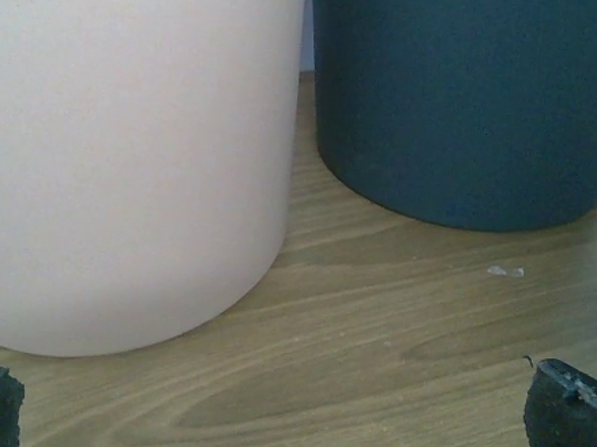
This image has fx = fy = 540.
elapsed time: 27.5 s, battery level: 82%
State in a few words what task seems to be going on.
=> Possibly approaching or handling the containers
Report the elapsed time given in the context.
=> The elapsed time is 27.5 s.
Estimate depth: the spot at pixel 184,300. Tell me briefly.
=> 8.6 inches or so.
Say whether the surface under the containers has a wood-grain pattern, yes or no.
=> Yes, it has a wood-grain pattern.
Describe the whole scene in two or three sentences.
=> Two large, smooth, rounded containers, one pale pinkish-white and one dark blue, stand on a surface with a wood-grain look. Dark gripper tips show at the lower left and lower right corners, and a small pale scrap lies on the surface toward the right.
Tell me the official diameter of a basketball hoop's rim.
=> A standard basketball rim is 18 inches (about 46 cm) in diameter.
